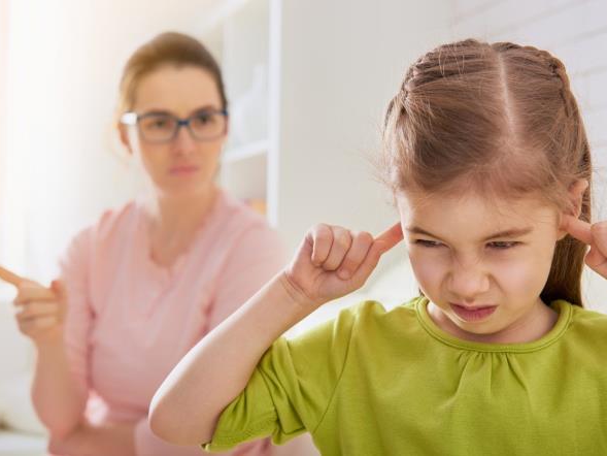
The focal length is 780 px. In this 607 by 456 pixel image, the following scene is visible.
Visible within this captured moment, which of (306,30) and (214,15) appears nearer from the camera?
(306,30)

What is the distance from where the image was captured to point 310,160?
1463 millimetres

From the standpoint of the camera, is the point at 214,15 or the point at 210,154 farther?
the point at 214,15

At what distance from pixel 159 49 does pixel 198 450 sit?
1.83ft

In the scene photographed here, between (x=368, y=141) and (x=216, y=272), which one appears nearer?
(x=216, y=272)

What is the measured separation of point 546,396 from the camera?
24.3 inches

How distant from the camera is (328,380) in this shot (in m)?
0.66

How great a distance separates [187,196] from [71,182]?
2.27 feet

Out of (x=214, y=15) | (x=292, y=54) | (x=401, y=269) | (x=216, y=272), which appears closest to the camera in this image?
(x=216, y=272)

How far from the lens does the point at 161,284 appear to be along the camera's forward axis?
1073mm

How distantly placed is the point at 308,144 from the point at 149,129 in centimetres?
41

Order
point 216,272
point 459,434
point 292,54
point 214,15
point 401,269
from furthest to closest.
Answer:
1. point 214,15
2. point 292,54
3. point 401,269
4. point 216,272
5. point 459,434

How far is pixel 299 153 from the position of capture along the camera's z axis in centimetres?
146

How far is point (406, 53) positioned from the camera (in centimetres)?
140

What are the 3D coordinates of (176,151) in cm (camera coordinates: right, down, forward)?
(-18, -11, 112)

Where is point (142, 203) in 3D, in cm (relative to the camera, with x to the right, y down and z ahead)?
(-24, -4, 117)

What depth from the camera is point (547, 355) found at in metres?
0.63

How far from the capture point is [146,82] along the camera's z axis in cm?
113

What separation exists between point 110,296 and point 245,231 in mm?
225

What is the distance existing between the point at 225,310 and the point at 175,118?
308mm

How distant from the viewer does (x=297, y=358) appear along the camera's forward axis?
651mm

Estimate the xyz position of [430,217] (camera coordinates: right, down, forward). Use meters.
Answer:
(0.09, -0.01, 0.57)

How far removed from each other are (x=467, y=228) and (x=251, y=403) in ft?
0.74
